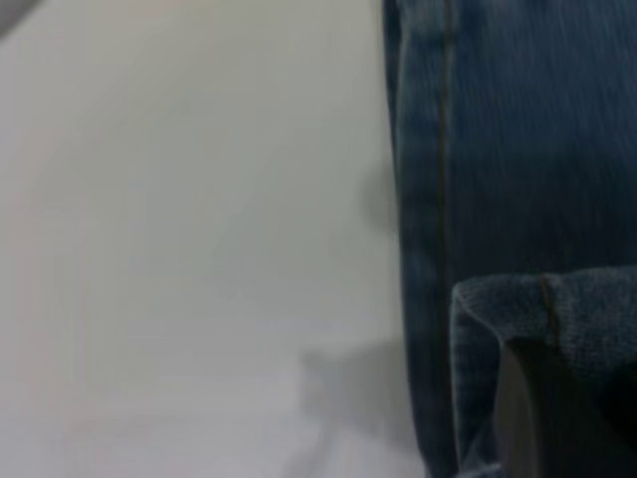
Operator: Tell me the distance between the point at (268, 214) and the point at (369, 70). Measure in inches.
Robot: 2.6 in
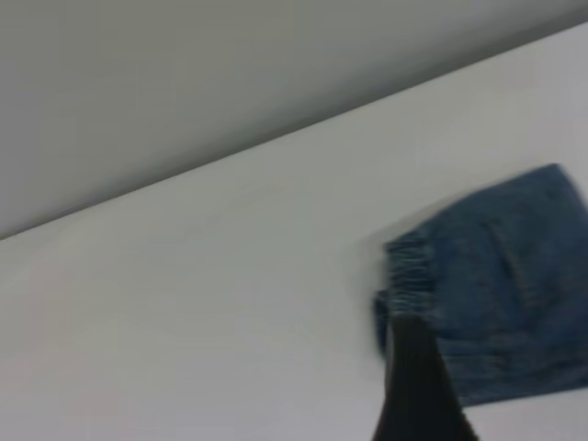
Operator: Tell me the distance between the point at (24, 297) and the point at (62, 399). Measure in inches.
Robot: 5.4 in
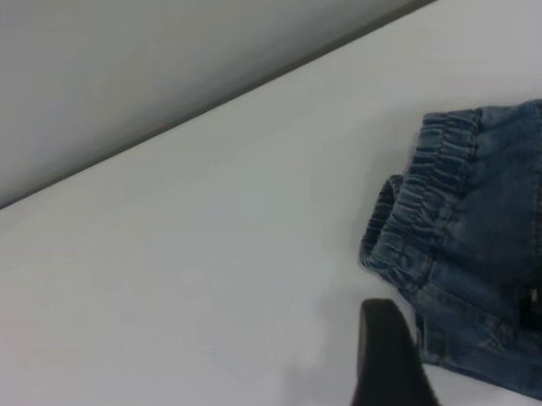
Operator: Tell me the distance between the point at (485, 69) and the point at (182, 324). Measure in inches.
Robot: 13.6 in
